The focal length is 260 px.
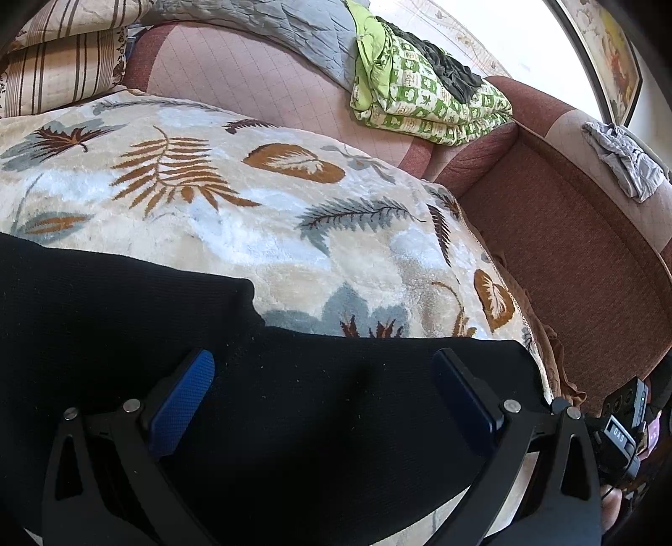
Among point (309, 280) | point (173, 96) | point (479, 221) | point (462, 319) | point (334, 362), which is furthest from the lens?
point (479, 221)

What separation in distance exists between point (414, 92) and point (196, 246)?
1.628 ft

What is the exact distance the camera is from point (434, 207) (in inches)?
19.06

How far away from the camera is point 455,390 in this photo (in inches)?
3.34

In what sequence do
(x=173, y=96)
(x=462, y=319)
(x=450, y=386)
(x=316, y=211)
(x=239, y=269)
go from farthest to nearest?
(x=173, y=96) > (x=316, y=211) > (x=462, y=319) > (x=239, y=269) > (x=450, y=386)

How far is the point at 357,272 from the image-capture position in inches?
8.75

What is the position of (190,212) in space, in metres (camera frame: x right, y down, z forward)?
(-0.095, -0.045, 0.166)

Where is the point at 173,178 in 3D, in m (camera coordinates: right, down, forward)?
(-0.130, -0.084, 0.189)

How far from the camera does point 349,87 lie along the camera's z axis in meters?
0.44

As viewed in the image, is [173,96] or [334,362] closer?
[334,362]

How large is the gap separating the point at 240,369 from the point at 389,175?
0.47 metres

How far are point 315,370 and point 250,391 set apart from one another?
37 mm

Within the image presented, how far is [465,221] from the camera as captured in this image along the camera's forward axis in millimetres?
563

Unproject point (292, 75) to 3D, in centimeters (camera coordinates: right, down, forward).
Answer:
(-6.1, -40.6, 41.2)

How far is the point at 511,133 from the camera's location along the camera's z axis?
520 mm

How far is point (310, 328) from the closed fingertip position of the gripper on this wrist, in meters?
0.03

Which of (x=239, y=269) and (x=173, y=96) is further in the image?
(x=173, y=96)

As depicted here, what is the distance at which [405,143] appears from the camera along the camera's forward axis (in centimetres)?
54.5

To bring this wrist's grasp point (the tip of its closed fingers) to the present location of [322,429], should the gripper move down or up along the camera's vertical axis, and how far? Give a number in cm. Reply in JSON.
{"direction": "down", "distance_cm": 3.9}

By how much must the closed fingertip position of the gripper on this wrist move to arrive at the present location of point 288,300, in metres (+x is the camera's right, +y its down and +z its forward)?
(-0.022, -0.018, 0.036)

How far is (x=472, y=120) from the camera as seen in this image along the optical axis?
0.48 metres

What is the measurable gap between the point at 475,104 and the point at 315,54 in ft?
1.31

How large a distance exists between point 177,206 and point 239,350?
0.12 metres

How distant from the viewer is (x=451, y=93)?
0.42 metres

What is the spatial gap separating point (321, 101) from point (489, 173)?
53.7 centimetres

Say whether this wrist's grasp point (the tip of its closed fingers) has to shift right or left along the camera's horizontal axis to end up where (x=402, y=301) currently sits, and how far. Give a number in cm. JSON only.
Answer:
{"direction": "right", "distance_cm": 7.2}

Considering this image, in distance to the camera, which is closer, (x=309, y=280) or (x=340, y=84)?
(x=309, y=280)
